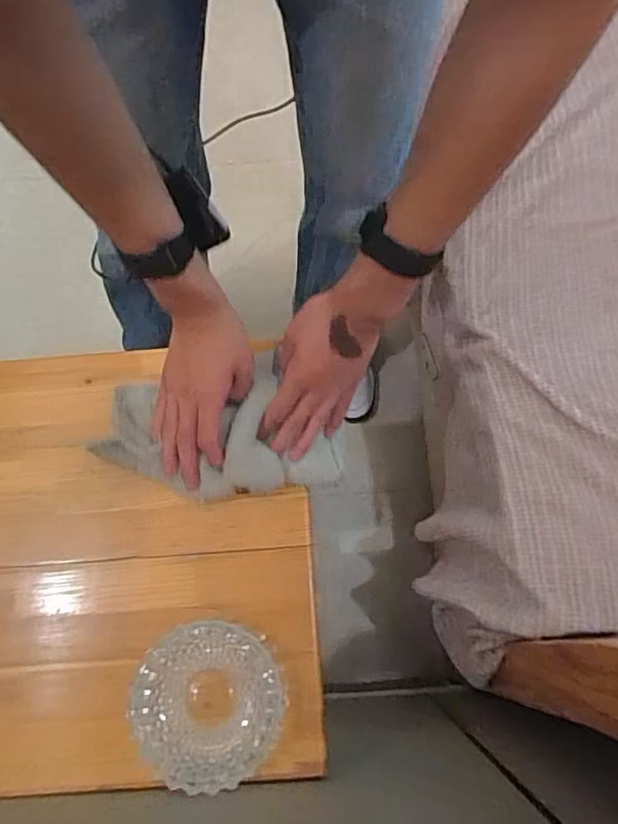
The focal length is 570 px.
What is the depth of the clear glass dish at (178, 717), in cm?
47.9
